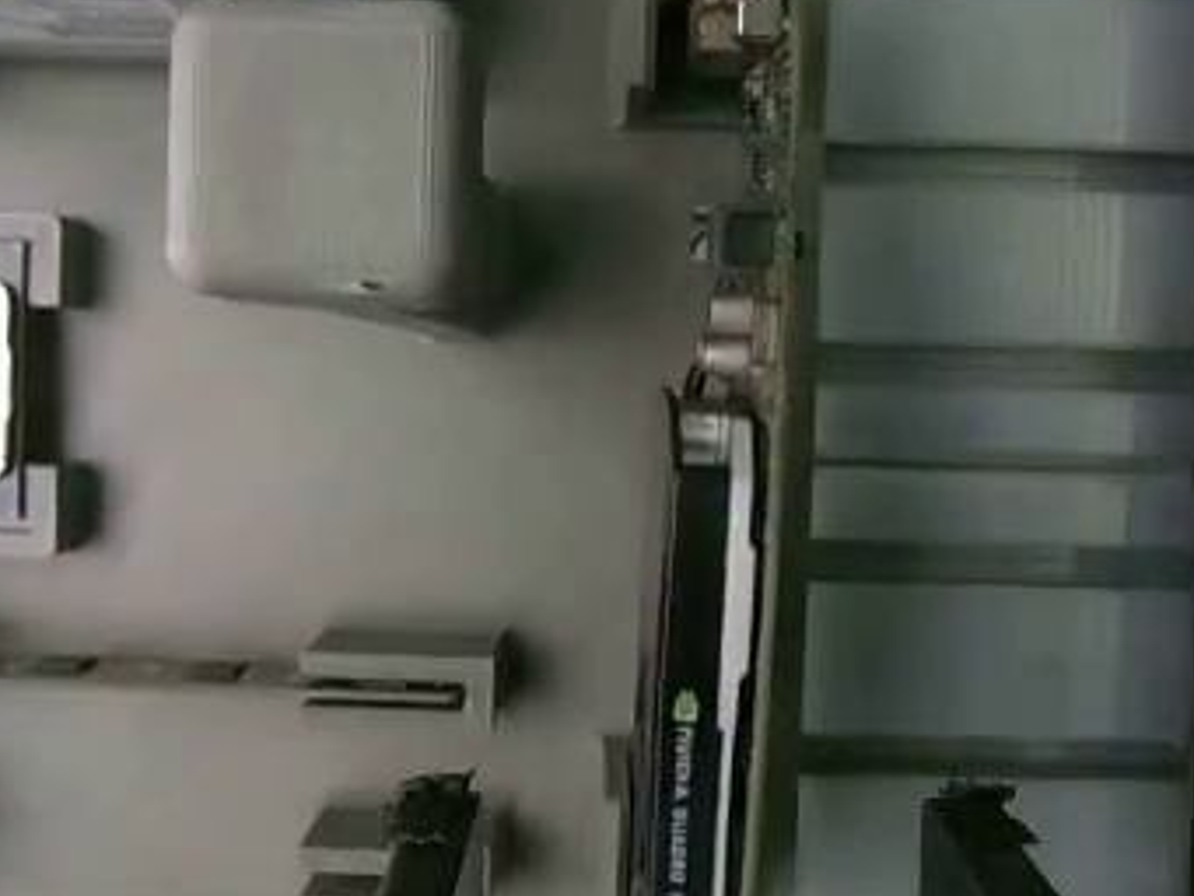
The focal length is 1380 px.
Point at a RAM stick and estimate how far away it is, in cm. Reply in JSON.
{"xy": [106, 673], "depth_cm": 25.6}
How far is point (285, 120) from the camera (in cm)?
13.0
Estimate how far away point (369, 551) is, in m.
0.274
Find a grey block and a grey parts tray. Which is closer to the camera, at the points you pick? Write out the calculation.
Grey block: pixel (327, 148), depth ≈ 13.0 cm
Grey parts tray: pixel (561, 467), depth ≈ 27.4 cm
Comparison: 13.0 < 27.4
Answer: grey block
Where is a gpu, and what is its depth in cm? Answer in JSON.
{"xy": [712, 649], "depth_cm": 19.9}
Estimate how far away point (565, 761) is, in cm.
27.5
